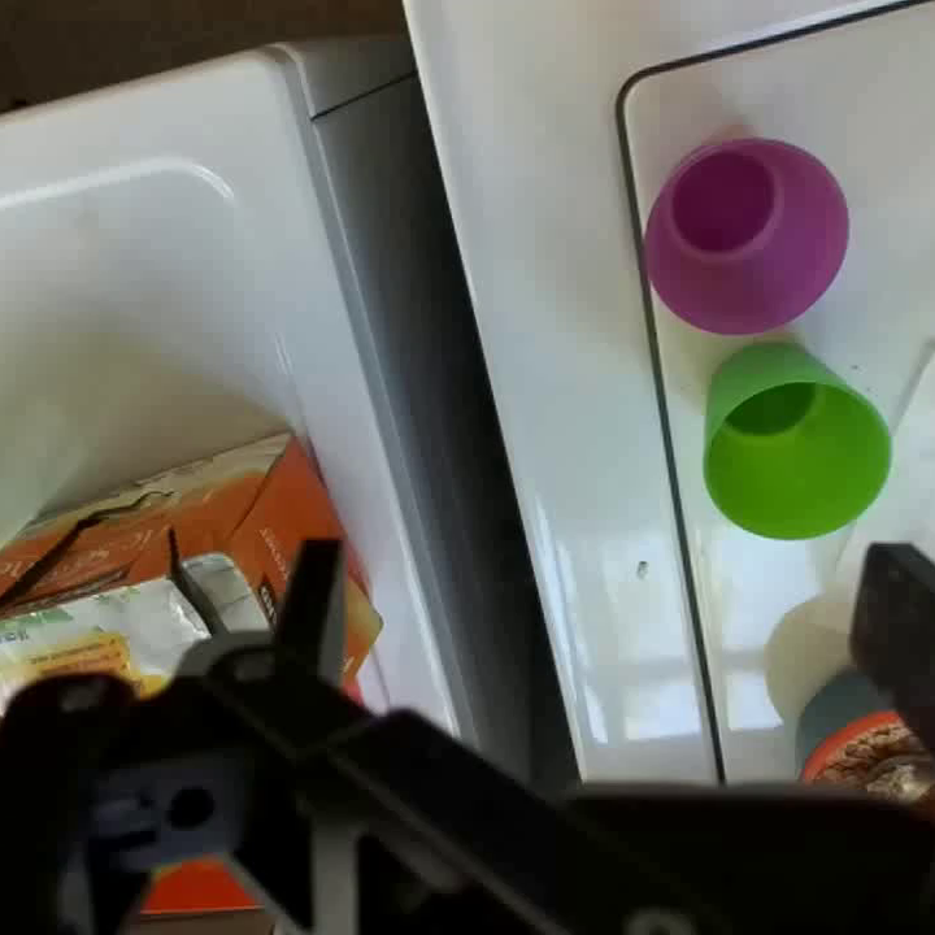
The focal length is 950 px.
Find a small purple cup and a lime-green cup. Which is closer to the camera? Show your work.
Small purple cup: pixel (779, 281), depth ≈ 41.0 cm
Lime-green cup: pixel (796, 468), depth ≈ 45.2 cm
Depths: 41.0 < 45.2
Answer: small purple cup
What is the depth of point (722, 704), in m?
0.57
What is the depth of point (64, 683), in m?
0.11
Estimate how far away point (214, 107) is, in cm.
45.0
